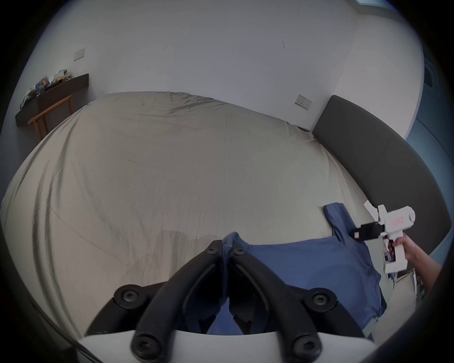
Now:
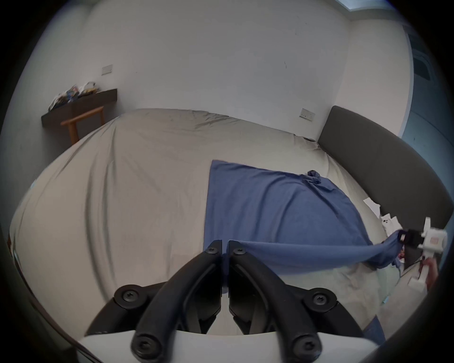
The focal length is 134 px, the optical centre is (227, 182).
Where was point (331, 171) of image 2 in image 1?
[332, 170]
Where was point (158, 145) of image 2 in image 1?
[116, 139]
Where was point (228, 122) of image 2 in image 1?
[211, 106]
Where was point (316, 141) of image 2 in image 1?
[310, 131]
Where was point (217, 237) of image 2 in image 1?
hidden
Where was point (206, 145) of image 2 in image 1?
[179, 136]
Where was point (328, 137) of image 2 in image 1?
[324, 128]
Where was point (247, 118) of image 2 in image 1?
[235, 102]
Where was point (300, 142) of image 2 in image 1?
[295, 133]
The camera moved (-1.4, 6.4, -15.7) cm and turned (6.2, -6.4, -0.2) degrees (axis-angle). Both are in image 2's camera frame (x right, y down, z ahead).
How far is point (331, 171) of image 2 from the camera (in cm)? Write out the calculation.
Match in image 1: (332, 170)
Lens distortion: too large to triangulate
Estimated depth ≈ 72.7 cm
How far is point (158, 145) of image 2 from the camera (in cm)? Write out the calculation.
Match in image 1: (116, 139)
Lens distortion: too large to triangulate
Estimated depth ≈ 53.5 cm
